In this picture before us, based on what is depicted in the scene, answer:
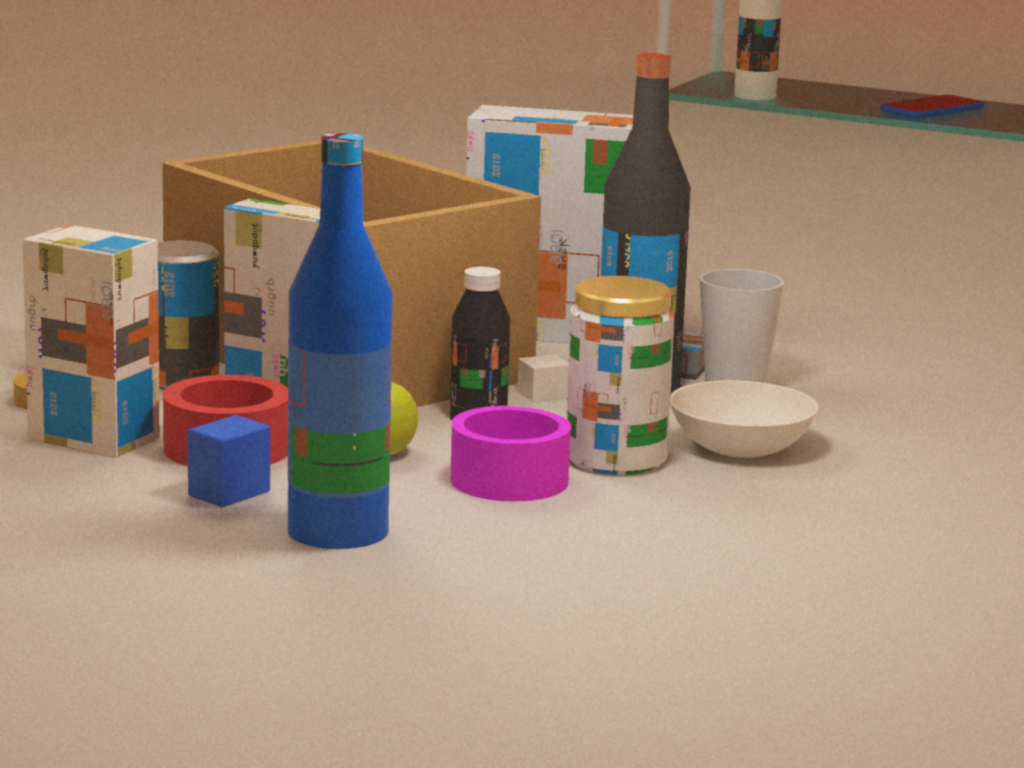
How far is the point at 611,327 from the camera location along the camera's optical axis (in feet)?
6.45

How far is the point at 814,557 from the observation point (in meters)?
1.85

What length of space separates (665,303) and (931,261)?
2.644ft

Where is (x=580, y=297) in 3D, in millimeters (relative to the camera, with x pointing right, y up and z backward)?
(55, 69, -1985)

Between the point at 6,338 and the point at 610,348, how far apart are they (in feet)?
2.15

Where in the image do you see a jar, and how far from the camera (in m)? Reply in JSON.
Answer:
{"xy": [620, 374], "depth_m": 1.977}

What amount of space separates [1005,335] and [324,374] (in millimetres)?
895

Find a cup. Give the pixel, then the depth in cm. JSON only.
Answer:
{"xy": [739, 323], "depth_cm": 217.7}

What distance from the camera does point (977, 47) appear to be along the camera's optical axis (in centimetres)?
409.1

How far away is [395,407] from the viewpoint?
6.579 feet

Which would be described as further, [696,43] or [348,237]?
[696,43]

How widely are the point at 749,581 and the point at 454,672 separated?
273 millimetres

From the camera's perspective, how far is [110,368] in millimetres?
1991

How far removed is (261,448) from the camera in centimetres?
192.8

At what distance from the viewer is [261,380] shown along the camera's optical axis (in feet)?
6.77

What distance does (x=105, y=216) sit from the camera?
279.5 cm

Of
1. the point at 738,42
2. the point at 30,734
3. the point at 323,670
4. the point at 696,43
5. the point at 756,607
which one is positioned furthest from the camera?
the point at 696,43

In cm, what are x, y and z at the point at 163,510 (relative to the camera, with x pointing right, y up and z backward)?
(-26.7, -9.7, -190.0)

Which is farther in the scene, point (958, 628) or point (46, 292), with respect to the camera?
point (46, 292)
